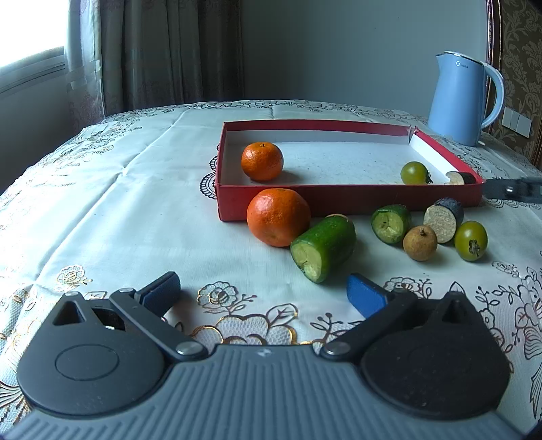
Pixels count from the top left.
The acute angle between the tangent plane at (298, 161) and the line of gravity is 90 degrees.
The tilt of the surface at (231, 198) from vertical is 0 degrees.
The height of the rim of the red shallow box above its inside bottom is 32 millimetres.
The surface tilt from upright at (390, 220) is 11 degrees.
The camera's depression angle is 37 degrees.
